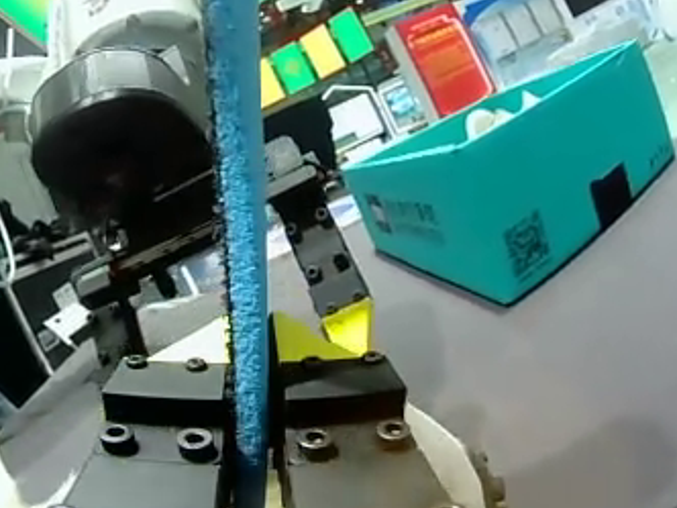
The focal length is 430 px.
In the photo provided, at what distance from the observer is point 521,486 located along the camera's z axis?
0.580 feet

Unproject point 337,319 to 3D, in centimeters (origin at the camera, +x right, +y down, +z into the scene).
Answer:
(0.0, 2.5, 16.2)

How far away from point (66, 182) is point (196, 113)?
62 mm

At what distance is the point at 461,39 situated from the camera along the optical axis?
6982 mm

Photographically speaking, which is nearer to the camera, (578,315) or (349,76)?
(578,315)

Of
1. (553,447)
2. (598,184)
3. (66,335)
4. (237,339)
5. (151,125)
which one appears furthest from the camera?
(66,335)

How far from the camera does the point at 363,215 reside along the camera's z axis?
0.649m

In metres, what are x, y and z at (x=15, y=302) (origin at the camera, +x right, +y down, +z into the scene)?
(-1.461, 0.312, 1.603)

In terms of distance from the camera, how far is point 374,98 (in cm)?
771.9

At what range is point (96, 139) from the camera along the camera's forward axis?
0.443 ft

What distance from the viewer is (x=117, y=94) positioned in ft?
0.407

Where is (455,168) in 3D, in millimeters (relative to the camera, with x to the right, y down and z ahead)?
(92, -63, 324)

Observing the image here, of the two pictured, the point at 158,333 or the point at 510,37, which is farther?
the point at 510,37

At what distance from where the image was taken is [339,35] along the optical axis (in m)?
7.611

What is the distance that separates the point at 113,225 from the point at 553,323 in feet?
0.963

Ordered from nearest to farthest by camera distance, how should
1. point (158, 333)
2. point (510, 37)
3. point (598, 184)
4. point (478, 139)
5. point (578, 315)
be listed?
point (578, 315) → point (478, 139) → point (598, 184) → point (158, 333) → point (510, 37)

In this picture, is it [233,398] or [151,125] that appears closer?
[233,398]

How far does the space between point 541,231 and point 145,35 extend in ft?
1.072

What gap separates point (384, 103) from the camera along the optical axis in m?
7.704

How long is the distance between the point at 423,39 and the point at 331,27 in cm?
188.3

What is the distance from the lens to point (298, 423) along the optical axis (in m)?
0.082

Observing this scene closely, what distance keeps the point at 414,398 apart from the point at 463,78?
7808 millimetres

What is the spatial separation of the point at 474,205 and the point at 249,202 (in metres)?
0.288
